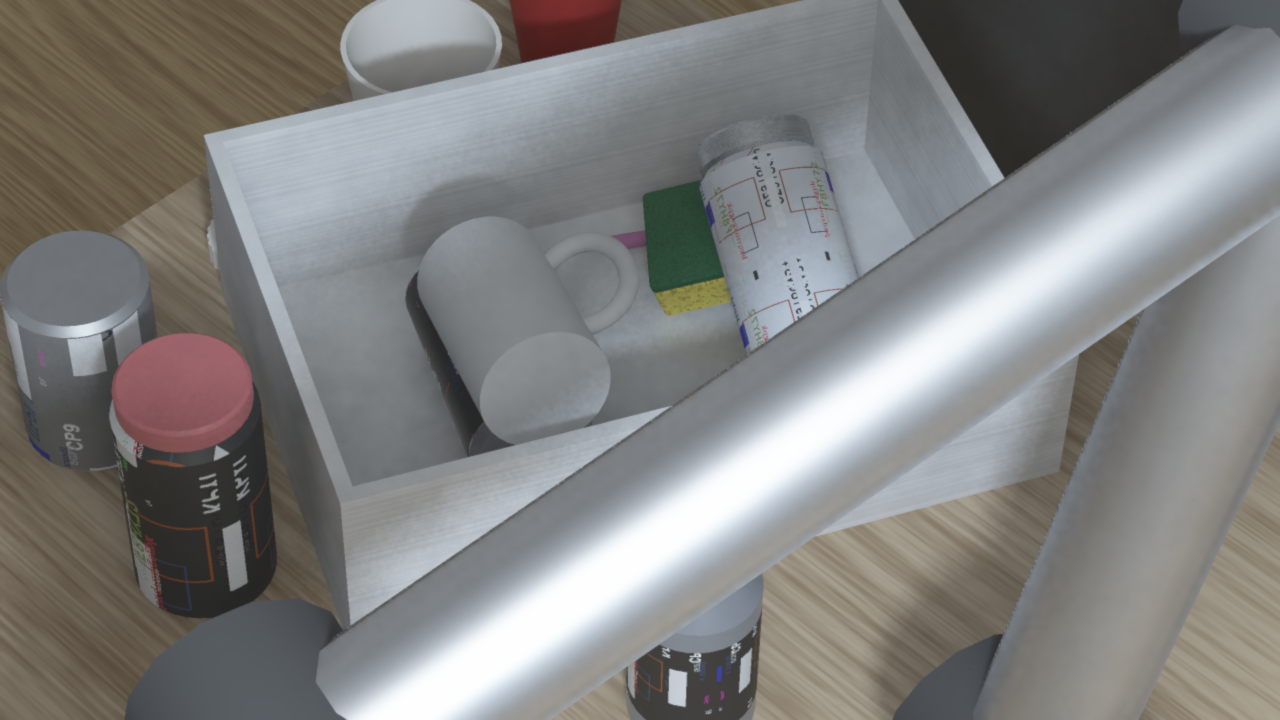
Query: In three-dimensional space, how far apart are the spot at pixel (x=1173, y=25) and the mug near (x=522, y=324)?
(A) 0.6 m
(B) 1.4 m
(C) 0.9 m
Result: A
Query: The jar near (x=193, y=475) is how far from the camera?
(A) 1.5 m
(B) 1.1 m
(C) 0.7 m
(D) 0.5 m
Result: A
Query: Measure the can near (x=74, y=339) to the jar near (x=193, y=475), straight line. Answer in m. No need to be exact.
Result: 0.1 m
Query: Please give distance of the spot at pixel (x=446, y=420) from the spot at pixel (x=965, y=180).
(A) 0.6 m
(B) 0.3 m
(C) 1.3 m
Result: B
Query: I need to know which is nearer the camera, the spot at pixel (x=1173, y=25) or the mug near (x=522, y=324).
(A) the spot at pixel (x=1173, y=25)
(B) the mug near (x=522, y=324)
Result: B
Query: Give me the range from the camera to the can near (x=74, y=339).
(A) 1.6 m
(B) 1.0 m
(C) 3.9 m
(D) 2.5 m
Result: A
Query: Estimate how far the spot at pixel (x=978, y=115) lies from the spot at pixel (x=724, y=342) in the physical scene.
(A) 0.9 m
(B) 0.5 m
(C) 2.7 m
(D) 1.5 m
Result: B
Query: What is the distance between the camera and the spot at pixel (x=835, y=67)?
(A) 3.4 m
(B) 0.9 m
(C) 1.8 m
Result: C
